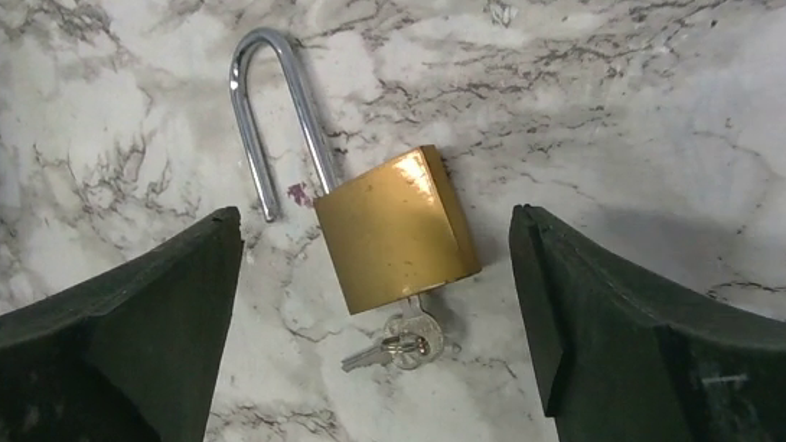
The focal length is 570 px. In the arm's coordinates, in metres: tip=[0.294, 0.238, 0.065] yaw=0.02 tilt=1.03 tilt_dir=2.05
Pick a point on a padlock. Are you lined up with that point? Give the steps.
Padlock: at (394, 230)
Spot straight below the gripper: (465, 207)
Error right in the image: about -0.023 m
Error up in the image: about -0.008 m
Image right, in the arm's axes = (cos(yaw), sin(yaw)) = (cos(0.02), sin(0.02)) = (1.000, 0.020)
Image up, in the arm's axes = (-sin(yaw), cos(yaw)) = (-0.020, 1.000)
Move = error right * image right + error up * image up = -0.023 * (1.000, 0.020) + (-0.008) * (-0.020, 1.000) = (-0.023, -0.008) m
Goal = tip + move = (0.294, 0.238) + (-0.023, -0.008) = (0.271, 0.230) m
Length of the move = sqrt((-0.023)^2 + (-0.008)^2) = 0.024 m
Lined up (within 0.02 m)? 0.024 >= 0.02, so no
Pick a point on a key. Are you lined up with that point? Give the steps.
Key: at (394, 345)
Spot straight below the gripper: (465, 207)
Error right in the image: about -0.032 m
Error up in the image: about -0.051 m
Image right, in the arm's axes = (cos(yaw), sin(yaw)) = (cos(0.02), sin(0.02)) = (1.000, 0.020)
Image up, in the arm's axes = (-sin(yaw), cos(yaw)) = (-0.020, 1.000)
Move = error right * image right + error up * image up = -0.032 * (1.000, 0.020) + (-0.051) * (-0.020, 1.000) = (-0.031, -0.052) m
Goal = tip + move = (0.294, 0.238) + (-0.031, -0.052) = (0.263, 0.186) m
Length of the move = sqrt((-0.031)^2 + (-0.052)^2) = 0.061 m
Lined up (within 0.02 m)? 0.061 >= 0.02, so no
